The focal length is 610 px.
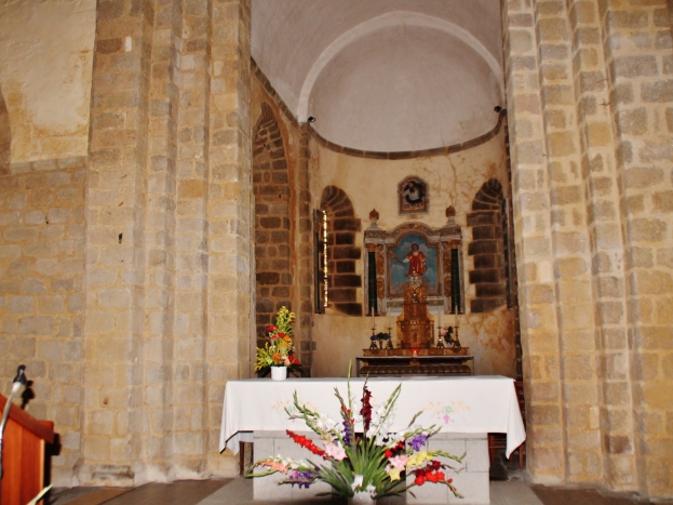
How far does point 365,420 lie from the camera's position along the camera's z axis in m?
3.24

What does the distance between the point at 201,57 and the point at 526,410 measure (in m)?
4.73

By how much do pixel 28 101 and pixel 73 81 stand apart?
56 cm

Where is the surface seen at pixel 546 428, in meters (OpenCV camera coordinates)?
(1.85, 1.55, 5.42)

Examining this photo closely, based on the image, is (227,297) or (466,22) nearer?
(227,297)

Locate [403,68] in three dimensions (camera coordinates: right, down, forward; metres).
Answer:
(1.26, -3.46, 11.54)

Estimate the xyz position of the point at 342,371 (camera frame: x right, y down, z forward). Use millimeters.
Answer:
(118, 2167, 11152)

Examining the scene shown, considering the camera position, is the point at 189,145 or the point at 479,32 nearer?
the point at 189,145

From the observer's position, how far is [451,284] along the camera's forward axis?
11557 mm

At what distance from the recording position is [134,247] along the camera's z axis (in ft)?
18.8

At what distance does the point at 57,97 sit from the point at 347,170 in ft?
20.9

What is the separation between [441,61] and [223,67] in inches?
232

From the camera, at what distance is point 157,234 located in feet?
19.4

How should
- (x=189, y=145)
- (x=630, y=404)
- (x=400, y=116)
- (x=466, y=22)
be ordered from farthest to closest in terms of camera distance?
(x=400, y=116)
(x=466, y=22)
(x=189, y=145)
(x=630, y=404)

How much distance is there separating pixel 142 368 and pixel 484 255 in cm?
734

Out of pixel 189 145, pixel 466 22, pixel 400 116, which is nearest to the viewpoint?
pixel 189 145

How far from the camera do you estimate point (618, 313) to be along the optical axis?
5.26m

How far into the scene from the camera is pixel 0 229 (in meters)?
6.30

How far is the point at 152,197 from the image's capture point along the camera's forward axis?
6.01 m

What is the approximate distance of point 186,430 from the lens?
5.80m

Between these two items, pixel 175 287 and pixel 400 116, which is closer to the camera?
pixel 175 287

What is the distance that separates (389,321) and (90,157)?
6911 mm

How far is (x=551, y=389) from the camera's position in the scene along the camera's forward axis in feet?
17.9
